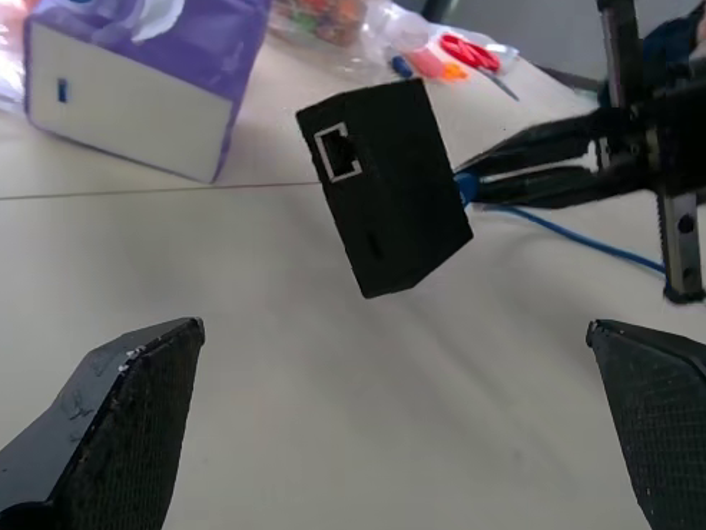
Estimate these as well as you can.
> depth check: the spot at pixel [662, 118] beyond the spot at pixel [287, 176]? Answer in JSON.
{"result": false}
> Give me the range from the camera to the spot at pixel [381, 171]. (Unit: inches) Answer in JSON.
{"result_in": 7}
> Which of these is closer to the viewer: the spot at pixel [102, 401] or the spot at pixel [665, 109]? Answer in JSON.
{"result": "spot at pixel [102, 401]"}
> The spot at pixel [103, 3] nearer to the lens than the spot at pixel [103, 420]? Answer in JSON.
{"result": false}
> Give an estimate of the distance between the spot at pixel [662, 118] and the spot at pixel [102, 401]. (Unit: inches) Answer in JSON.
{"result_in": 8}
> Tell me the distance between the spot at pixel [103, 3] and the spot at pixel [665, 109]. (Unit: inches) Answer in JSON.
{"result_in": 9}
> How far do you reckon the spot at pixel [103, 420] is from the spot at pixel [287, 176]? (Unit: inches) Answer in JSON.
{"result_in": 10}
